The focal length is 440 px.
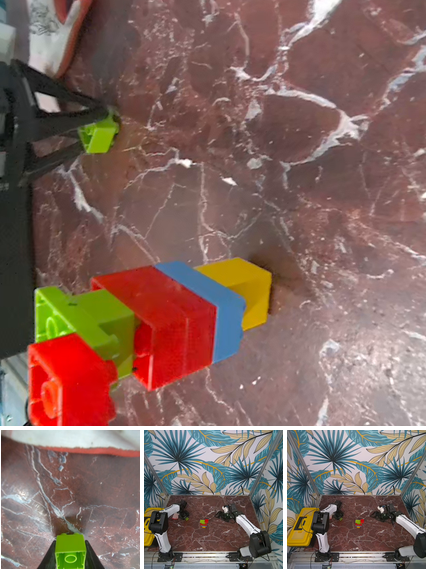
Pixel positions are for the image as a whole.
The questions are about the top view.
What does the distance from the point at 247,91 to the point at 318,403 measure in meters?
0.188

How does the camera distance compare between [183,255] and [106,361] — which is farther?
[183,255]

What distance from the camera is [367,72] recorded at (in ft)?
0.718

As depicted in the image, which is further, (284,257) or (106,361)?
(284,257)

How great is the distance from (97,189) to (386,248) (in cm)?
32.6

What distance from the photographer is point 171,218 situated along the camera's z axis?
0.368 meters

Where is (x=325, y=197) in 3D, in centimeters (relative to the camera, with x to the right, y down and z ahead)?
(6.5, -0.8, 24.7)

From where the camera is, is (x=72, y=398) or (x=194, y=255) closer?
(x=72, y=398)

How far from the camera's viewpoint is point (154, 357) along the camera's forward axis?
0.212 meters

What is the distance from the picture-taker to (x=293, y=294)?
0.894ft

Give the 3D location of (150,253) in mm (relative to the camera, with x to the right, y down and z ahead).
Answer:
(-53, 33, 400)

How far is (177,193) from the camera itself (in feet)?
1.177

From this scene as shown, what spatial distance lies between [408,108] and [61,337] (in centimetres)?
18.3

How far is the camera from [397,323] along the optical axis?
218mm

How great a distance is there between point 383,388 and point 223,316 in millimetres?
92

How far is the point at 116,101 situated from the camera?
0.421 metres

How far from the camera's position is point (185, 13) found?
331mm
